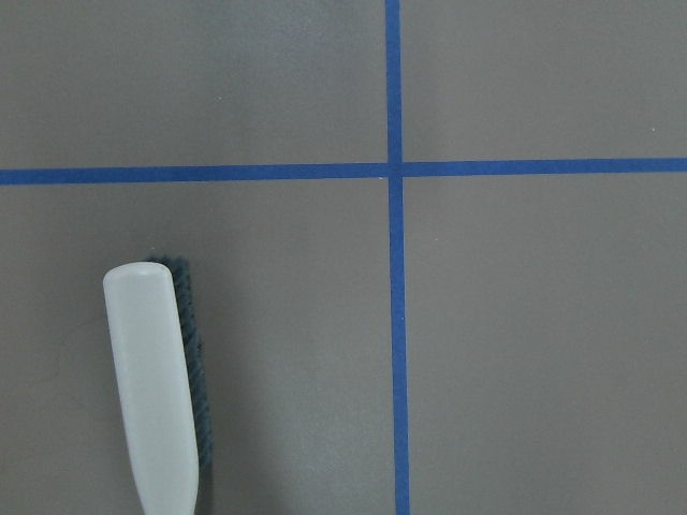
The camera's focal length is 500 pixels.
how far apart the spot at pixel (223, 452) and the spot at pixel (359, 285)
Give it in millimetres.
approximately 147 mm

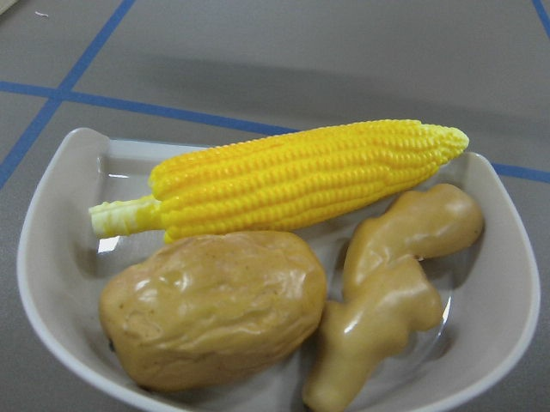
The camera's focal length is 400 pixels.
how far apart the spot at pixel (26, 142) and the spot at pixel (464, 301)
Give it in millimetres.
approximately 276 mm

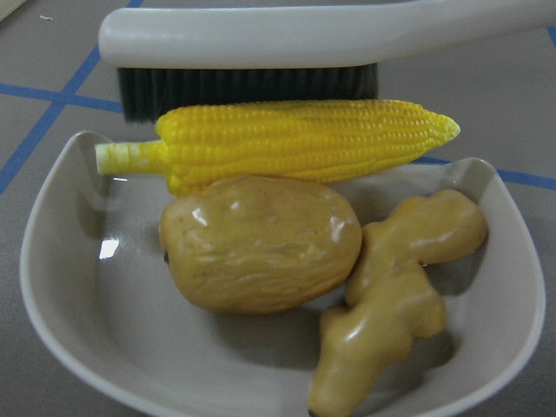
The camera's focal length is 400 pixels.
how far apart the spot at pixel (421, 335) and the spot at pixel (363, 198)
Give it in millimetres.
approximately 92 mm

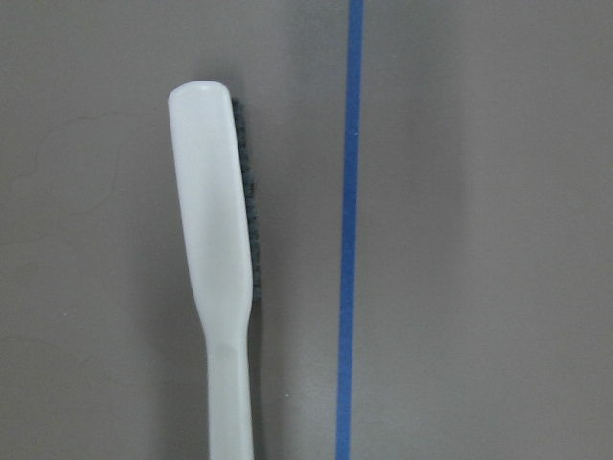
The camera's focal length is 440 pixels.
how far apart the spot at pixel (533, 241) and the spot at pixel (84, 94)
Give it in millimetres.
approximately 336 mm

